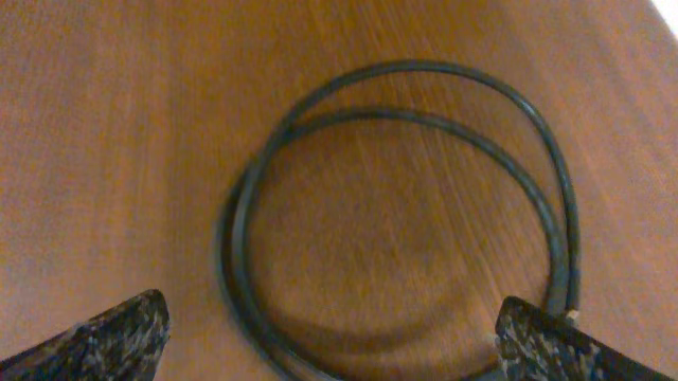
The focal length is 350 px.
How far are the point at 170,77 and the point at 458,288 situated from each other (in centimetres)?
17.6

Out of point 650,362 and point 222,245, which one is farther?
point 650,362

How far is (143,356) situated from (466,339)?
13.4cm

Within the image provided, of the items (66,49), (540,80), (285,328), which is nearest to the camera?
(285,328)

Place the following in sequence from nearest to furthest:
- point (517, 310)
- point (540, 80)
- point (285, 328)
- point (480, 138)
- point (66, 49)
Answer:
point (517, 310)
point (285, 328)
point (66, 49)
point (480, 138)
point (540, 80)

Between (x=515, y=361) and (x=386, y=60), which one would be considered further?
(x=386, y=60)

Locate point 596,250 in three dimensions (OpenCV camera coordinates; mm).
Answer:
(148, 34, 197)

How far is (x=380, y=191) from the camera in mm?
176

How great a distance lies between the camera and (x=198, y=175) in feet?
0.510

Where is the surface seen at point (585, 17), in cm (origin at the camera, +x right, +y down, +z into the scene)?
(20.2, -14.3, 28.1)

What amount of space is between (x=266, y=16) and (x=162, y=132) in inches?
3.67

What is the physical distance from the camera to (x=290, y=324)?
143 mm

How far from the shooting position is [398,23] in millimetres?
223

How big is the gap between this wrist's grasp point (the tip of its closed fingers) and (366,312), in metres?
0.061

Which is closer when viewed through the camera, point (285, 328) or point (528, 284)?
point (285, 328)

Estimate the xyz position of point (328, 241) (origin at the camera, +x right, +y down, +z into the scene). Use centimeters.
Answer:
(-0.5, 2.3, 15.9)

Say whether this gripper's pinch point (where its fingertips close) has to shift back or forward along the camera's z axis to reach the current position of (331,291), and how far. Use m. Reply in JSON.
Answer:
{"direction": "forward", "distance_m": 0.057}

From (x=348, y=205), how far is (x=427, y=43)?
0.420ft

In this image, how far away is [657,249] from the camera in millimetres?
208

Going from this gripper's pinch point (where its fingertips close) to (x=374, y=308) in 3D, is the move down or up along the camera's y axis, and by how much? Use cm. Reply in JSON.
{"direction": "down", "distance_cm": 1.9}

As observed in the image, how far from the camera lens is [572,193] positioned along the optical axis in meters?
0.206

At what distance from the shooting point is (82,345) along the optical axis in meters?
0.063

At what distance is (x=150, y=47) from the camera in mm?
173

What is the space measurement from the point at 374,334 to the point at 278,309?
0.142 ft

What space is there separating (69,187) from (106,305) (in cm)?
5.2

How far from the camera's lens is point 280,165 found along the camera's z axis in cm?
16.7

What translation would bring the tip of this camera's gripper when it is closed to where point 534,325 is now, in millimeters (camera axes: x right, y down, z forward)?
(47, -2, -15)
